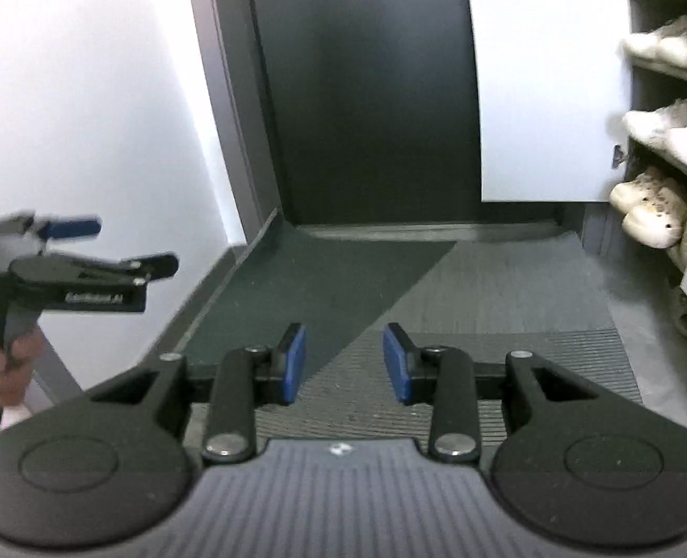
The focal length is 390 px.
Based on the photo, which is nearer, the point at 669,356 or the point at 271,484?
the point at 271,484

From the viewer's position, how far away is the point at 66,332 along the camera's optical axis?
594 mm

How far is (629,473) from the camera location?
1.74 inches

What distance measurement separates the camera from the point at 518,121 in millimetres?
735

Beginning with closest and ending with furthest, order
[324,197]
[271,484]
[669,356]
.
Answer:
1. [271,484]
2. [669,356]
3. [324,197]

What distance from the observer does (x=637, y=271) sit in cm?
82.2

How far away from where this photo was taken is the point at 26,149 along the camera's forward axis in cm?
48.5

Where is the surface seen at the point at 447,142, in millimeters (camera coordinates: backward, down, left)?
(-986, -370, -283)

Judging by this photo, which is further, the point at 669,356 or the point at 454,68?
the point at 454,68

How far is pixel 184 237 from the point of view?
947 mm

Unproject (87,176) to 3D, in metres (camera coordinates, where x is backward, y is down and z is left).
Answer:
(-0.635, -0.199, 0.512)

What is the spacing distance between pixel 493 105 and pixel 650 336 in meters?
0.646

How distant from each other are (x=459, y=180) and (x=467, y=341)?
472 millimetres

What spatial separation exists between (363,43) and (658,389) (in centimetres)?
109.7

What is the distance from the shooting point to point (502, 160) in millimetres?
791

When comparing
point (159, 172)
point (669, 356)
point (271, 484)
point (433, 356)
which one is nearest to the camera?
point (271, 484)

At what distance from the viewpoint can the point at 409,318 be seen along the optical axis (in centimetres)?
91.6

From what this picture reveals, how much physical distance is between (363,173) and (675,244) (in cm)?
86.1

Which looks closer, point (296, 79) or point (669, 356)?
point (669, 356)

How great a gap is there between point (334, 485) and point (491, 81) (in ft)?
2.820

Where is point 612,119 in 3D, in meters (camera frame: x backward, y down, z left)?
(-0.647, -0.341, -0.588)

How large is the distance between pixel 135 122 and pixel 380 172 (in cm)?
67.6

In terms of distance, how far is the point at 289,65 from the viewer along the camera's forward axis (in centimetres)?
99.1
